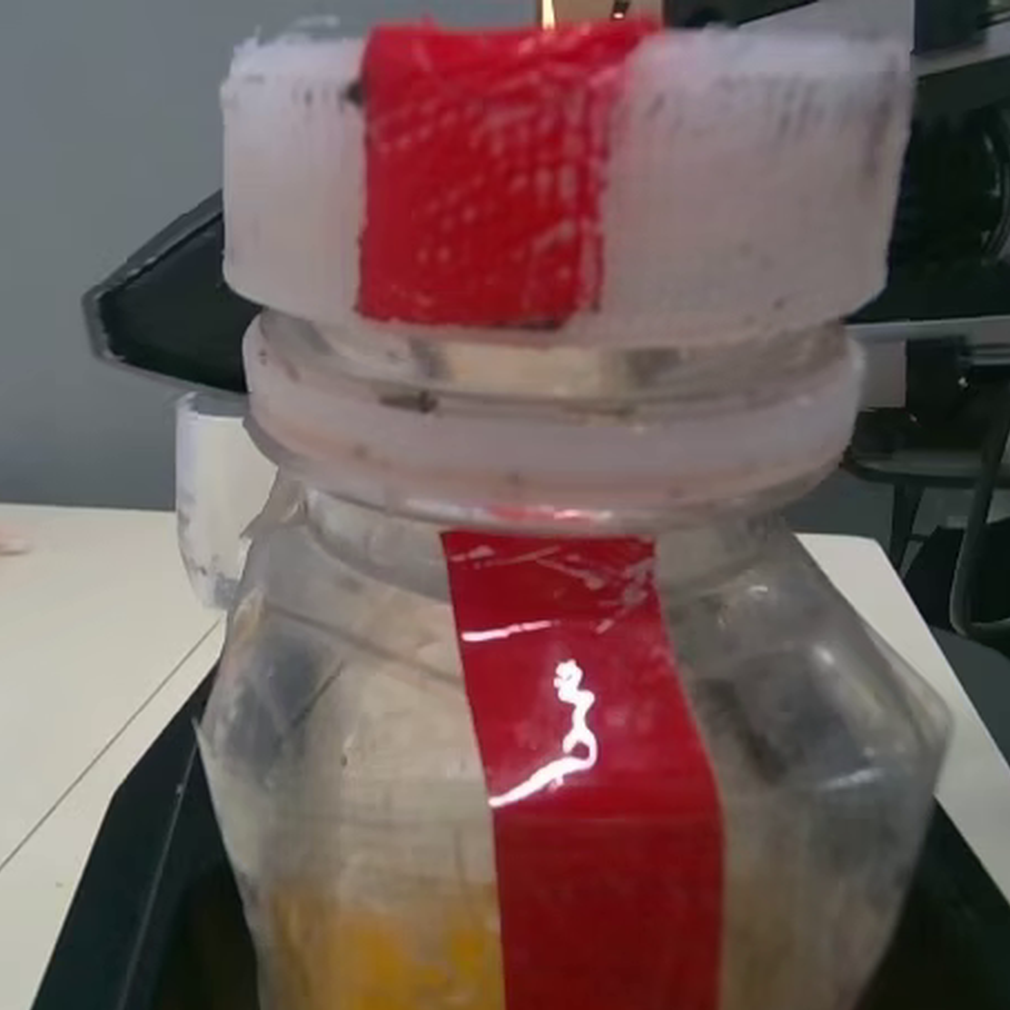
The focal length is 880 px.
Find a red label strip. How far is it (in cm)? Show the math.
Position in the image: (488, 123)
Edge pixels: (368, 174), (603, 174)
Size in pixels = 603 - 368 = 235 px
Physical size ≈ 1.6 cm
Depth = focal length × physical size / size in pixels = 880 × 1.6 / 235 = 6.0 cm
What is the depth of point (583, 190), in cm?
5.6
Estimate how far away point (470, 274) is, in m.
0.06
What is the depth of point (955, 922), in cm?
6.2
